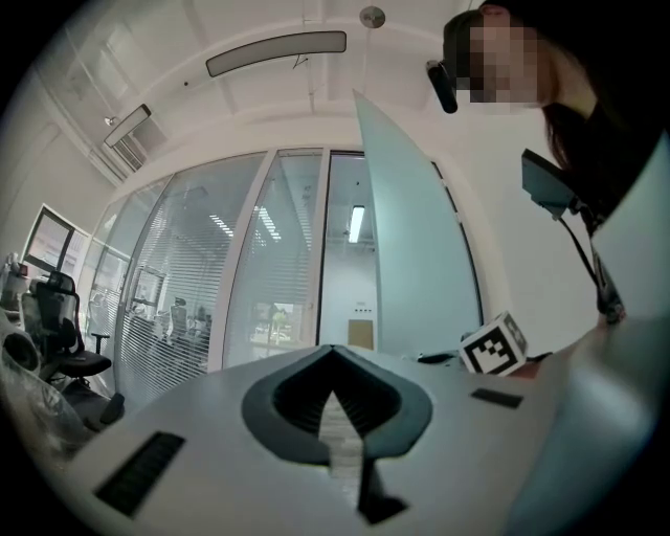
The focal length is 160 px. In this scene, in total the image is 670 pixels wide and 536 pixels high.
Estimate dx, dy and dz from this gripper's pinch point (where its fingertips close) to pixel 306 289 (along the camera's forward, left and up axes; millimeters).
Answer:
(624, 135, -50)

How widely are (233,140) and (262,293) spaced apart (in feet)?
5.539

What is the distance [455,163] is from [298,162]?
140.0cm

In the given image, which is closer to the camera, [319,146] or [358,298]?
[319,146]

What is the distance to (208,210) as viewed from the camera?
917mm

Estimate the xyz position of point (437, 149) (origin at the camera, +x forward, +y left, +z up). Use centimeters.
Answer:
(114.8, -100.6, 114.8)

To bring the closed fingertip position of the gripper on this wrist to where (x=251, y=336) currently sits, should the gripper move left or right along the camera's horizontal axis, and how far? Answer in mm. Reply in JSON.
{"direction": "left", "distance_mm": 391}

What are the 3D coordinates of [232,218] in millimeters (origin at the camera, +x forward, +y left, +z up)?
(879, 634, 313)

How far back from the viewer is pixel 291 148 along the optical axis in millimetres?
1105

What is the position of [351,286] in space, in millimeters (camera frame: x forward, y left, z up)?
(4534, -527, -546)

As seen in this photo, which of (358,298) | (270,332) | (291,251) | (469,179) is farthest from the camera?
(358,298)

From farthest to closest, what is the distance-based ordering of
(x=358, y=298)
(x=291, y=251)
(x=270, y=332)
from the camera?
(x=358, y=298) → (x=291, y=251) → (x=270, y=332)

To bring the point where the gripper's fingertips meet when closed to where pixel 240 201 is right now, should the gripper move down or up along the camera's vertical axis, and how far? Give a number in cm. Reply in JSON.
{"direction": "up", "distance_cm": 49.7}

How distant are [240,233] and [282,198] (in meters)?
0.340

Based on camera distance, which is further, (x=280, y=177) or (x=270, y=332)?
(x=280, y=177)

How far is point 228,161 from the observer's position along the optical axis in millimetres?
1107

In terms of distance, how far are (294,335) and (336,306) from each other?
376.2cm

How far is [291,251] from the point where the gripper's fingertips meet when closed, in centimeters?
73.9

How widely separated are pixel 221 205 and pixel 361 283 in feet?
13.414

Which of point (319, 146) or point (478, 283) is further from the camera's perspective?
point (319, 146)

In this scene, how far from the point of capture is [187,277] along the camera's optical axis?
756mm

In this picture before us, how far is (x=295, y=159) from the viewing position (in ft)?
3.488

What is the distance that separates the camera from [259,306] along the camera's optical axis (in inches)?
27.99

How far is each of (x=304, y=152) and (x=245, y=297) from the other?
1.160 meters

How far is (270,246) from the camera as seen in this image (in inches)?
32.02

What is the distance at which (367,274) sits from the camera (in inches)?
183.25

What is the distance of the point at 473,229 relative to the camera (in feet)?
2.750
